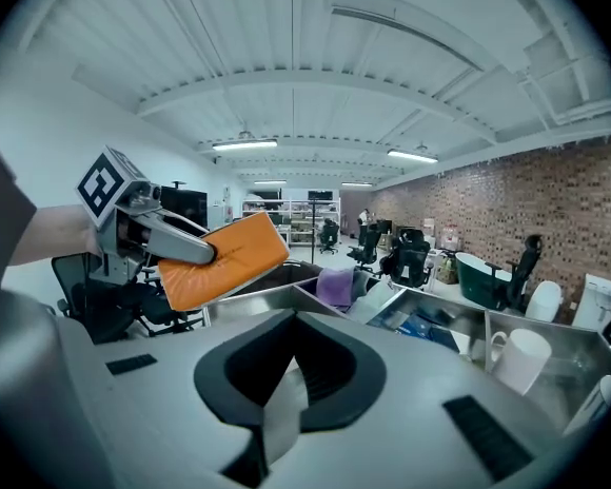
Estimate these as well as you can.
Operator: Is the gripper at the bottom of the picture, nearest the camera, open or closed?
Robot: Its jaws look partly open, with a gap between them.
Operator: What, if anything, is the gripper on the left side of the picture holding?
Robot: An orange, padded-looking rectangular object.
Operator: Could you tell me how far apart point (196, 256) and the orange box seen at (223, 261) really are in meters?
Robot: 0.03 metres
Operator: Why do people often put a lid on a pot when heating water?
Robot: A lid traps heat and steam, so the water boils sooner.
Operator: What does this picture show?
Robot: A fisheye view from a gripper looks over metal bins holding a white mug and other items, with another gripper holding an orange object at the left, in a large room with office chairs, shelves and a brick wall.
